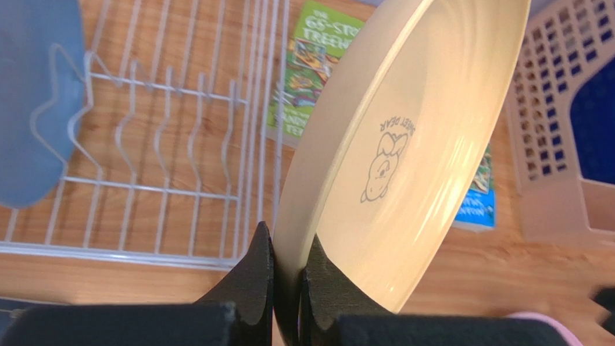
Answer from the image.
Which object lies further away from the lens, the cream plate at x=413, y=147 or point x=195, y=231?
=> point x=195, y=231
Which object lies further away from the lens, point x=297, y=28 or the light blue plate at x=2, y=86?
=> point x=297, y=28
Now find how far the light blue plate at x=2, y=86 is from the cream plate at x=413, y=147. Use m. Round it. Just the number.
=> 0.26
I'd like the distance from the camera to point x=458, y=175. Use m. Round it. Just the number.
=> 0.24
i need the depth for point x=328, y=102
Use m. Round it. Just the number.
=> 0.10
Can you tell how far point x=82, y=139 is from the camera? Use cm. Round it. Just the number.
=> 37
